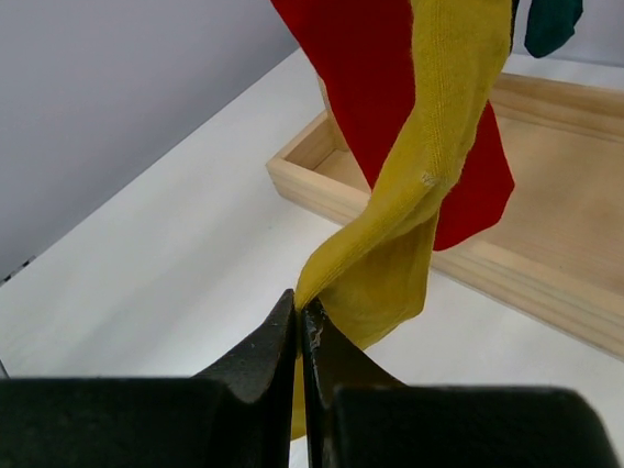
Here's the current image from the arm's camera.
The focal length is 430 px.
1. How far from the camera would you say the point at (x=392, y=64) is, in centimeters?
20.3 cm.
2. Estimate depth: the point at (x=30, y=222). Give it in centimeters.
62.6 cm.
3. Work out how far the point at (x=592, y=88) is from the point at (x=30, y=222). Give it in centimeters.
73.0 cm.
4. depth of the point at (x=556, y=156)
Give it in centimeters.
43.8 cm.
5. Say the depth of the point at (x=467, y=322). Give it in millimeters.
352 mm.
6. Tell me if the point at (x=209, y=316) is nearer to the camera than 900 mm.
Yes.
